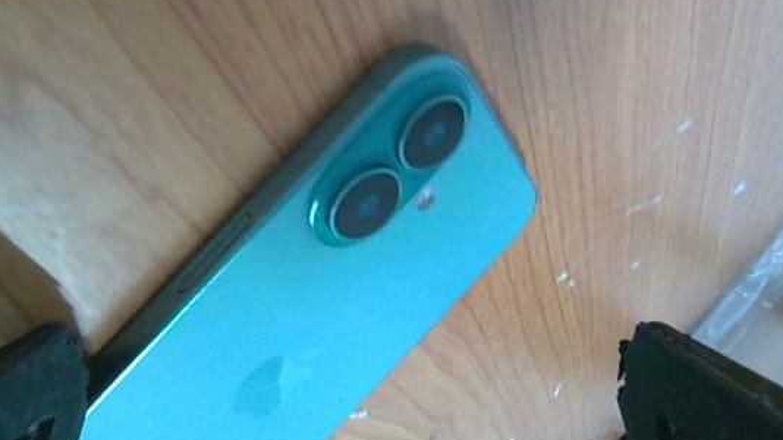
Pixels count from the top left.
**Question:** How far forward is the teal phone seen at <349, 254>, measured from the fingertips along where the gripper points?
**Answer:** That'd be 0.024m.

